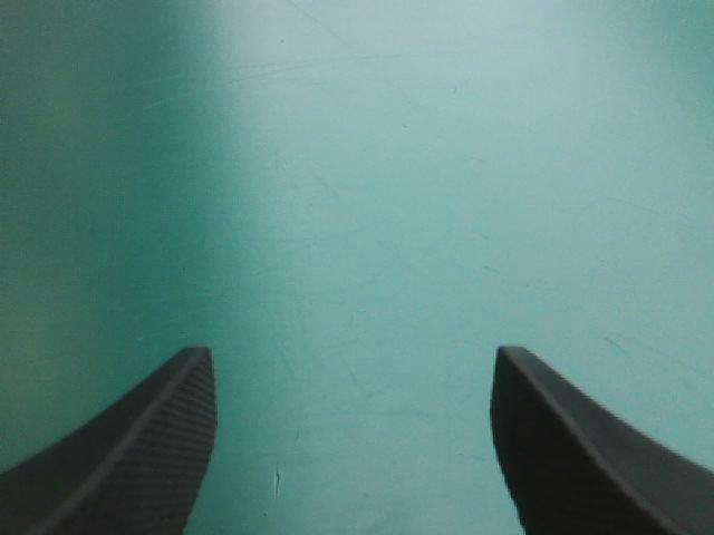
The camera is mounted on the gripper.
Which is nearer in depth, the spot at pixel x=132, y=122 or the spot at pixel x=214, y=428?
the spot at pixel x=214, y=428
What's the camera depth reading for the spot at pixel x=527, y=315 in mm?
about 244 millimeters
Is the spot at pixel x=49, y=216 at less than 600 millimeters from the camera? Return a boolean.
true
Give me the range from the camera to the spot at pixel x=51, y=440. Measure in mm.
about 199 millimeters
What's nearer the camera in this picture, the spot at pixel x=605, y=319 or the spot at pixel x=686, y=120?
the spot at pixel x=605, y=319
